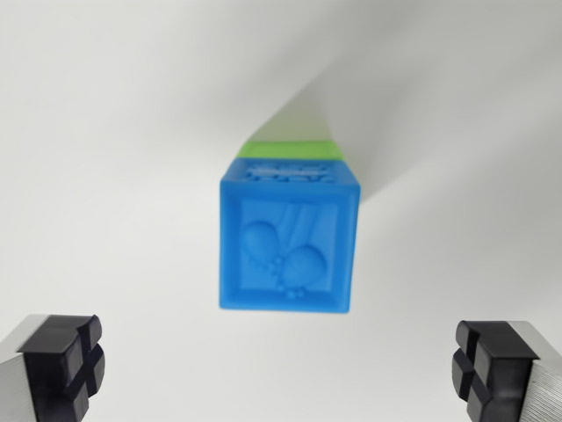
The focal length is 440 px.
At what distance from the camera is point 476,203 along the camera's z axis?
0.278 metres

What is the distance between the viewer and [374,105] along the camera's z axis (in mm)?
260

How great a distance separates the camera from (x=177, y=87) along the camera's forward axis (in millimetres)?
258

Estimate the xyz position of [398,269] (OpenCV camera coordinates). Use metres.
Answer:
(0.072, 0.037, 0.292)

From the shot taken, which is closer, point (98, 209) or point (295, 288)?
point (295, 288)

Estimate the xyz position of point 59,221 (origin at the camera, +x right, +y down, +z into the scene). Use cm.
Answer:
(-14.5, 0.6, 28.4)

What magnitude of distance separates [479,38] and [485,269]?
5.58 inches

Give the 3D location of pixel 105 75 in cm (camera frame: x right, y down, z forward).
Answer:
(-10.4, -7.9, 25.6)

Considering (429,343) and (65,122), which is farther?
(429,343)

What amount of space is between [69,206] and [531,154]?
0.284m

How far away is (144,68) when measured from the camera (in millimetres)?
255

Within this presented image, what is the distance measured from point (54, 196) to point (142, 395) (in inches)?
6.07

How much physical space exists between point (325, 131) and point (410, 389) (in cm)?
19.4

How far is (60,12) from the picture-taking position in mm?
247

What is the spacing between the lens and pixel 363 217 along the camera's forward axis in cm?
28.1

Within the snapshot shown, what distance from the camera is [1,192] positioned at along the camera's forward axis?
27.8cm

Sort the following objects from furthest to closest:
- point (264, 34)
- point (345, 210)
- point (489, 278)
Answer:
point (489, 278) > point (264, 34) > point (345, 210)

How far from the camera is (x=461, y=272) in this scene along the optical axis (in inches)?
11.49

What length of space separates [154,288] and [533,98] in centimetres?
26.1

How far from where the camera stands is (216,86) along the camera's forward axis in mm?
258

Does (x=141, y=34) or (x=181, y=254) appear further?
(x=181, y=254)

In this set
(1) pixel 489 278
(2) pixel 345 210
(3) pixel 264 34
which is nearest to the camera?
(2) pixel 345 210

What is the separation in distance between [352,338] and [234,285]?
0.513ft
